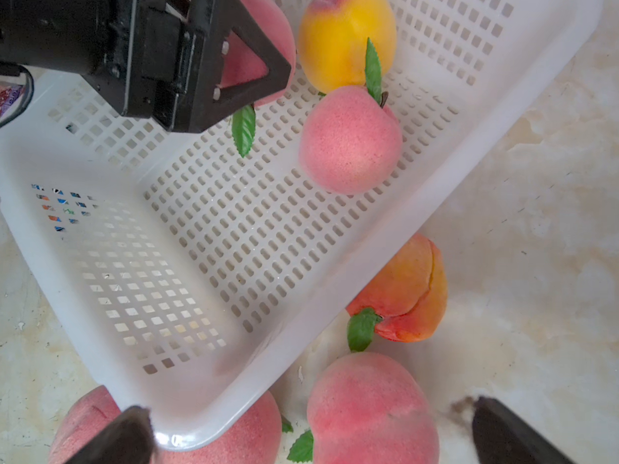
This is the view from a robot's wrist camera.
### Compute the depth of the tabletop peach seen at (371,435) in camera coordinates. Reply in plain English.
The camera is separated from the tabletop peach seen at (371,435) by 7.1 in.

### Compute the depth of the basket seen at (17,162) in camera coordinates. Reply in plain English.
The camera is separated from the basket seen at (17,162) by 9.4 in.

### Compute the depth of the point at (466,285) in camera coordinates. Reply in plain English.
The camera is separated from the point at (466,285) by 10.2 in.

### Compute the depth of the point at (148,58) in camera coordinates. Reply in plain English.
The camera is separated from the point at (148,58) by 6.0 in.

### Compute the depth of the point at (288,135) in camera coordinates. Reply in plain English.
The camera is separated from the point at (288,135) by 12.5 in.

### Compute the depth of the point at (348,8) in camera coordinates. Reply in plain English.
The camera is separated from the point at (348,8) by 9.9 in.

